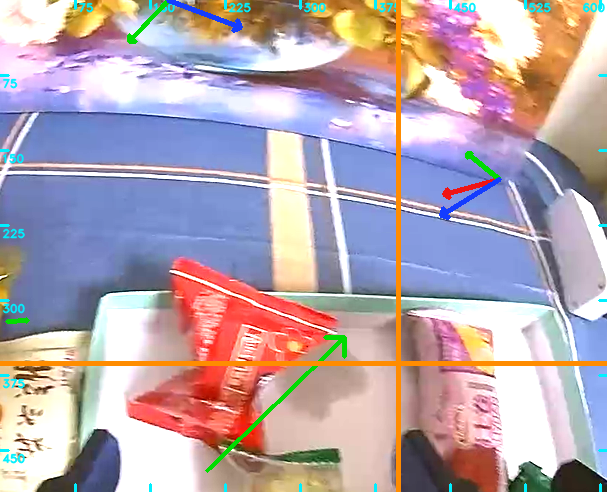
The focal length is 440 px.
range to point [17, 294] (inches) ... 8.1
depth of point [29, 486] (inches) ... 5.6
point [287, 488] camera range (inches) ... 6.1
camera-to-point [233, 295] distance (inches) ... 7.3
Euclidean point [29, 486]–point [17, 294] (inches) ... 4.4
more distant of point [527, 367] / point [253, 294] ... point [527, 367]
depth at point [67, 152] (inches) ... 10.9
